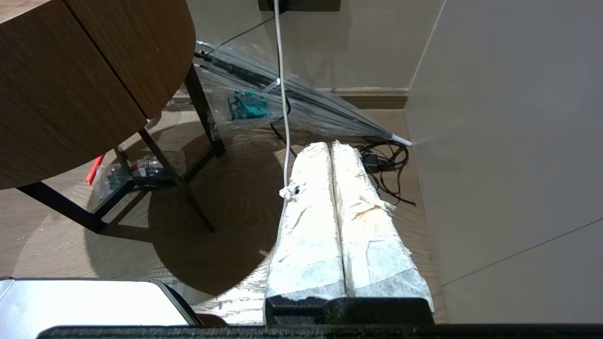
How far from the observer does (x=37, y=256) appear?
74.3cm

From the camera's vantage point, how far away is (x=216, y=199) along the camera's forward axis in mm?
793

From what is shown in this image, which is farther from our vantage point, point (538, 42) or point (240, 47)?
point (240, 47)

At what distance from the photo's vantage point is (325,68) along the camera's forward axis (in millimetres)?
821

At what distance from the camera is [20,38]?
0.733ft

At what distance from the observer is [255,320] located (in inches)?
26.63

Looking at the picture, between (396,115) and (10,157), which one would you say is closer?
(10,157)

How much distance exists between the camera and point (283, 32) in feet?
2.357

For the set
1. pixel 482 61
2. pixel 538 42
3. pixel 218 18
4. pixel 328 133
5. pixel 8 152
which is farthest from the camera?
pixel 328 133

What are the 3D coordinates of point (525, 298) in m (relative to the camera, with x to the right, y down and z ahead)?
(0.307, 0.177, 0.407)

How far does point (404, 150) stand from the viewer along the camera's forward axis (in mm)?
856

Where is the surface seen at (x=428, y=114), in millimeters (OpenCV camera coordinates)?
(313, -137, 747)

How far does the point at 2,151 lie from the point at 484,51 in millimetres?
651

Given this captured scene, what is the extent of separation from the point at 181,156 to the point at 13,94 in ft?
2.076

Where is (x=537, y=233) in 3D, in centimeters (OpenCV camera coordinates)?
(30.8, 8.4, 38.9)

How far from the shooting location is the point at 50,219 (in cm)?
78.3

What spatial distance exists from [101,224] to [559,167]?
35.71 inches

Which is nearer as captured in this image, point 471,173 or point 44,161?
point 44,161

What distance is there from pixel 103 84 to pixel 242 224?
1.721ft

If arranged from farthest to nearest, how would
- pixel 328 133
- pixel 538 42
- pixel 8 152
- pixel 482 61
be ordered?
1. pixel 328 133
2. pixel 482 61
3. pixel 538 42
4. pixel 8 152

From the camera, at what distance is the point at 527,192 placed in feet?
1.338

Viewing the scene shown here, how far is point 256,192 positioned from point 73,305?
1.459ft

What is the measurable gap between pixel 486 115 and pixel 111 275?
2.851 feet
